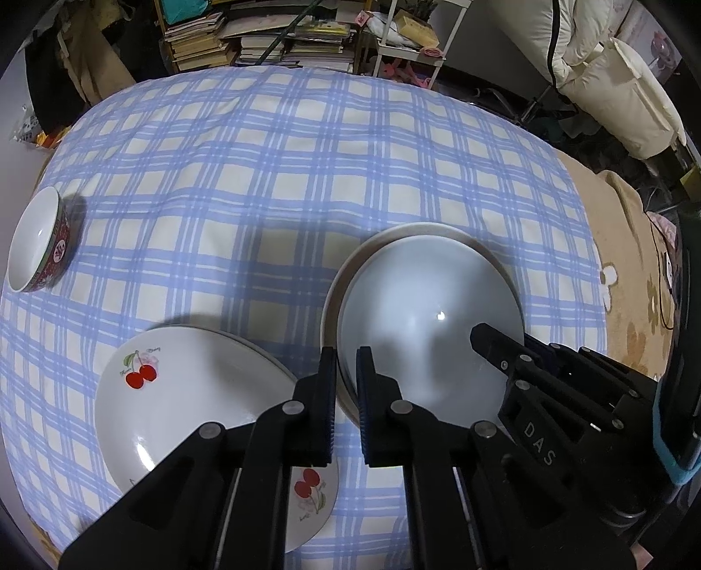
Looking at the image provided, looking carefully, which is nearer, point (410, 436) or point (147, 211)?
point (410, 436)

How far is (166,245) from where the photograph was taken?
182 millimetres

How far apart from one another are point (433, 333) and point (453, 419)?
57 mm

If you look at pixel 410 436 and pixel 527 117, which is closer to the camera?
pixel 410 436

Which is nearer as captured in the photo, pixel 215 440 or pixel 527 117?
pixel 215 440

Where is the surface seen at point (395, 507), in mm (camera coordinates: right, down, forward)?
(39, 181, 163)

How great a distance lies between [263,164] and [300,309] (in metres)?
0.134

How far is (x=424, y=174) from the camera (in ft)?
0.776

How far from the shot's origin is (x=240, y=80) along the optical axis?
25.0cm

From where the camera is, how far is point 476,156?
0.851ft

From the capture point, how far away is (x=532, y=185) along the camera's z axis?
258 millimetres

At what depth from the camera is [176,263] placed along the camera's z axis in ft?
0.596

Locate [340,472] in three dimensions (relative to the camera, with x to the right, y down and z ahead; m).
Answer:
(-0.005, 0.142, 0.170)

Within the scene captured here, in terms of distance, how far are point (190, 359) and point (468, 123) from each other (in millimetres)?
387

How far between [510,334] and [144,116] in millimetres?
442

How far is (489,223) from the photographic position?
9.20 inches

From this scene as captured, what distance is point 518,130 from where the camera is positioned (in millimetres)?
305

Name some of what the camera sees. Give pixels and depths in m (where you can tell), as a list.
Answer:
- checked cloth [307,154]: 0.227 m
- cherry plate [184,395]: 0.157 m
- red-patterned bowl [37,246]
